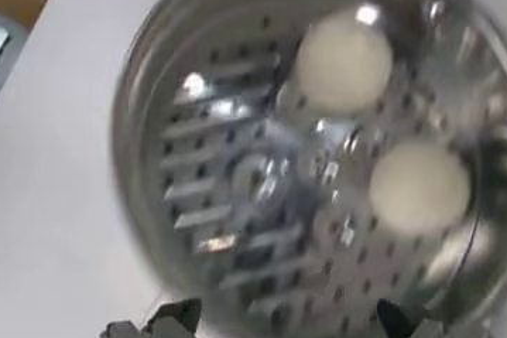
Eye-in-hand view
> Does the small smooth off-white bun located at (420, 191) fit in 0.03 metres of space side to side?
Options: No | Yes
No
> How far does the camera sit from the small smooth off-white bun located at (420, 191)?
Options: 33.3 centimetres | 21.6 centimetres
33.3 centimetres
